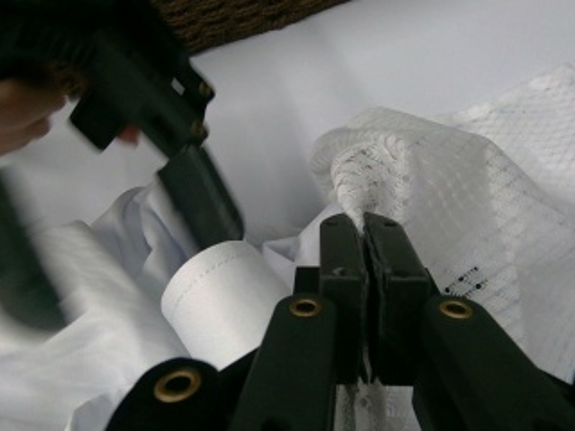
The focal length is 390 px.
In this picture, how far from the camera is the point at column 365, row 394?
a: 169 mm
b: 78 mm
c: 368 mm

b

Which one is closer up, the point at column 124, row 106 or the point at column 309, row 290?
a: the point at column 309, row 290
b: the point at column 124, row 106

a

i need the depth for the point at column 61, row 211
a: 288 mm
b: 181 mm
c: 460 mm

a

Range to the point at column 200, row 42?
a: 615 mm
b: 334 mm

b

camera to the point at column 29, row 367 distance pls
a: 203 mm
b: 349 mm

a

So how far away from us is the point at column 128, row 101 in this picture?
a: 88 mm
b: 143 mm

b

